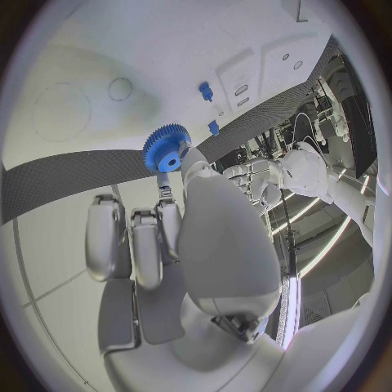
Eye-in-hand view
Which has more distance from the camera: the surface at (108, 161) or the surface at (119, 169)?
The surface at (119, 169).
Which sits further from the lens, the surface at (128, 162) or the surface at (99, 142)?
The surface at (128, 162).
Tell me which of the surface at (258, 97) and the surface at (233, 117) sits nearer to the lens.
The surface at (258, 97).
